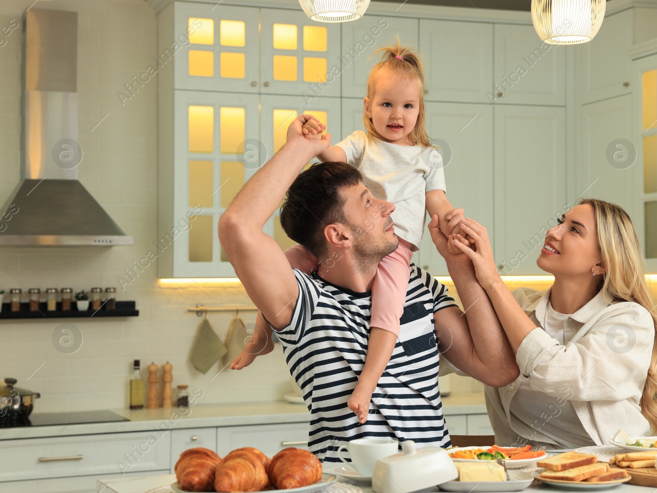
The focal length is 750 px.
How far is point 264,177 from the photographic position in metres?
1.59

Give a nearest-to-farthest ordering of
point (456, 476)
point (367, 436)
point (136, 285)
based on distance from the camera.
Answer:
point (456, 476), point (367, 436), point (136, 285)

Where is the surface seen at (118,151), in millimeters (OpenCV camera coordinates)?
(-1102, -499, 3937)

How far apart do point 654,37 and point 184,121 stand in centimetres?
250

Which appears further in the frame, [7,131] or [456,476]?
[7,131]

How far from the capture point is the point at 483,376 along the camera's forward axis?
186cm

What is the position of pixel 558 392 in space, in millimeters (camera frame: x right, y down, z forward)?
(570, 360, 1832)

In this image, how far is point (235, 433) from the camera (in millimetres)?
3467

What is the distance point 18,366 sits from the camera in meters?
3.72

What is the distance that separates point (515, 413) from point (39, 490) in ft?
7.06

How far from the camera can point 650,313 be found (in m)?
2.01

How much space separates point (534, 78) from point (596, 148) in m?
0.52

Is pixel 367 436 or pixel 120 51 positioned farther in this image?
pixel 120 51

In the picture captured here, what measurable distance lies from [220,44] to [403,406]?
2.55m

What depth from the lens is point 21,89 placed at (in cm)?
374

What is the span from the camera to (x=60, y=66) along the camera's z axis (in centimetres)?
371

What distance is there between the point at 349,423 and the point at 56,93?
2742 mm

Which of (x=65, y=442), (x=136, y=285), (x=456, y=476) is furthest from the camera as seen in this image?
(x=136, y=285)

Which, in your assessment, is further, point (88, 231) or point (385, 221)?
point (88, 231)

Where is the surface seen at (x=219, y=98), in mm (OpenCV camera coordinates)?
(-541, -731, 3702)

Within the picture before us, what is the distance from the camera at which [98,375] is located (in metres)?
3.84

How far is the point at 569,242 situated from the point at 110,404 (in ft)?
8.57

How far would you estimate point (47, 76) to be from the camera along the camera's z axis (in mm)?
3698
